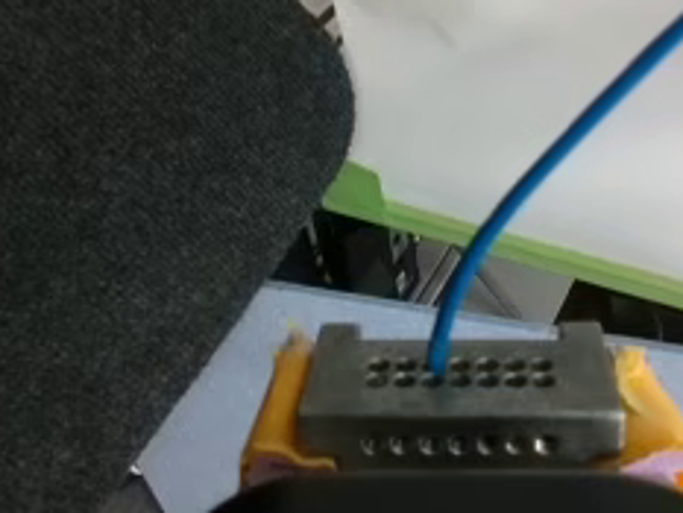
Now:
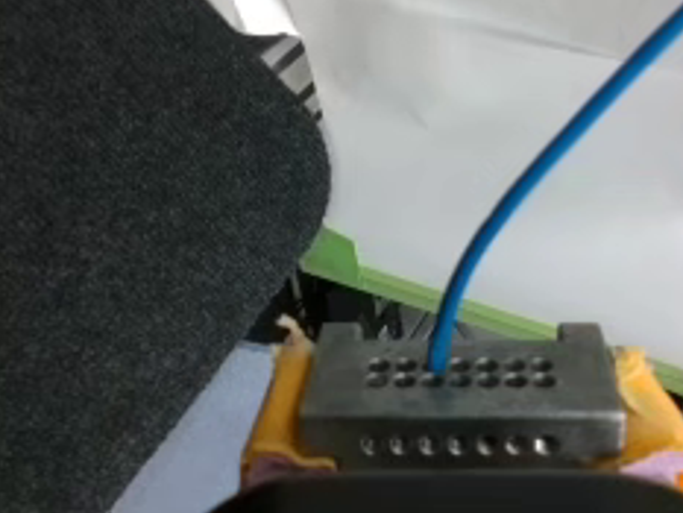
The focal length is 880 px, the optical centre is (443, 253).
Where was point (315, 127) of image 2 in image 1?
[336, 52]
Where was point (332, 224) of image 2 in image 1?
[357, 156]
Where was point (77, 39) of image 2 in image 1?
out of view
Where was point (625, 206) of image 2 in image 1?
[672, 120]
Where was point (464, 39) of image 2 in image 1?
out of view
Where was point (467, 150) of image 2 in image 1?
[500, 69]
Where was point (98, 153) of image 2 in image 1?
[114, 79]
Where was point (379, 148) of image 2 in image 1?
[405, 71]
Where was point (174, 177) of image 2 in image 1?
[194, 104]
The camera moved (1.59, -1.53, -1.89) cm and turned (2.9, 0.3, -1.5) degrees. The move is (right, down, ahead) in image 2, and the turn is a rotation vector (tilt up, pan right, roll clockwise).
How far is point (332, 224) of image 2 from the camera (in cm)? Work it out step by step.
Same point in image 1: (357, 156)
Lens distortion: small
Corrected for the turn = (357, 156) rotated by (-2.9, -0.3, 1.5) degrees = (355, 199)
Parallax in y = 199 - 224 = -25 px
Pixels from centre = 199 - 253 = -54 px
Depth = (focal length * move down - pixels from centre * move ahead) / parallax = (880 * (-1.53) - (-54) * (-1.89)) / (-25) = (-1346.4 - 102.06) / (-25) = -1448.46 / (-25) = 57.9 cm
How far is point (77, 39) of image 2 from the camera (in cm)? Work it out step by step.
Same point in image 1: out of view, so can't triangulate
Depth ~ 44.4 cm
